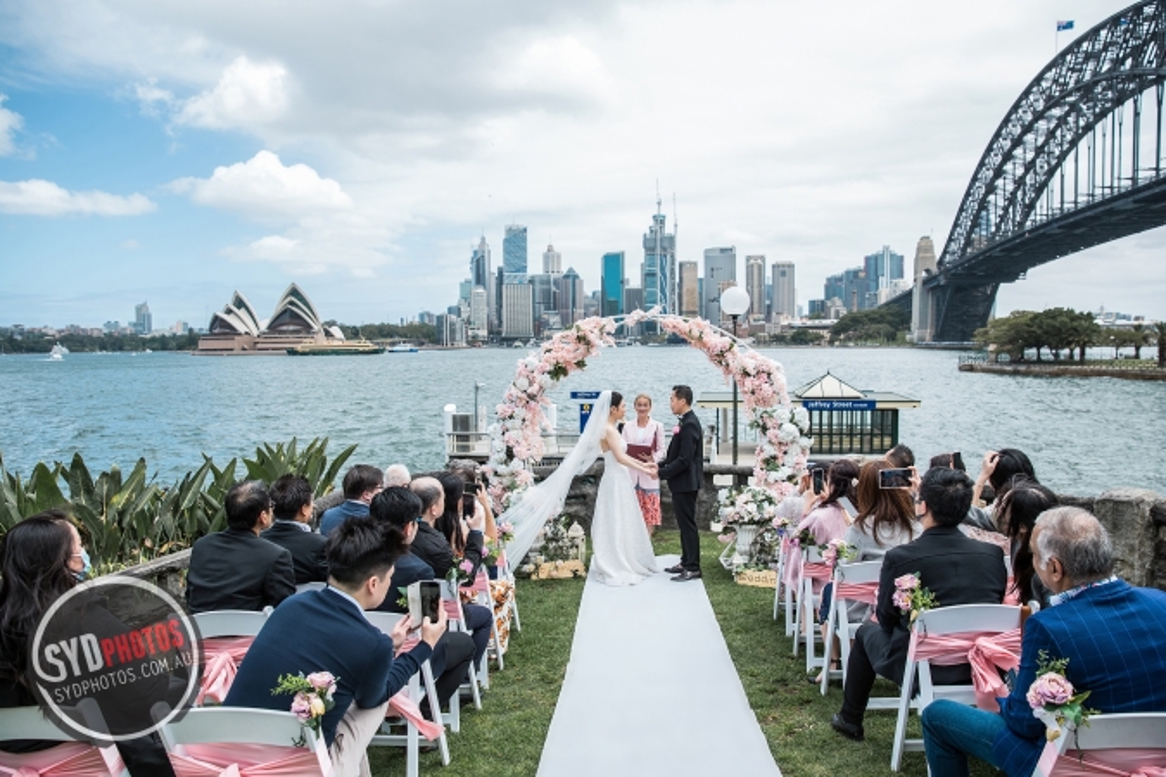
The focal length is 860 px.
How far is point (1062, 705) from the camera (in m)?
2.805
